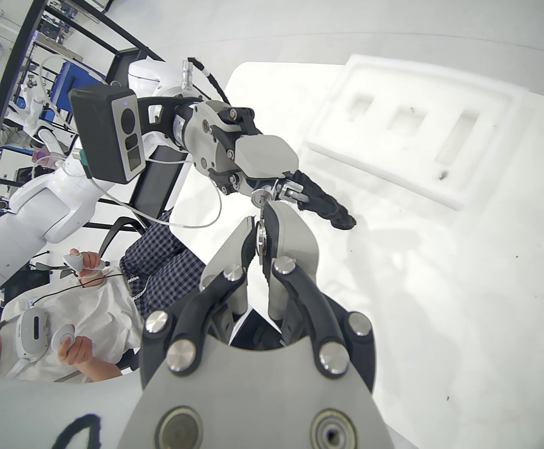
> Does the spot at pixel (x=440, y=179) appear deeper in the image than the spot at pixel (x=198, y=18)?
No
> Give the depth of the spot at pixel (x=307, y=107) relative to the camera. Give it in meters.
0.486 meters
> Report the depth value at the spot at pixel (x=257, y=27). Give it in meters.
1.487 meters
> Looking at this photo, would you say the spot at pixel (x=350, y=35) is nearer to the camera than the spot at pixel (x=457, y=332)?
No
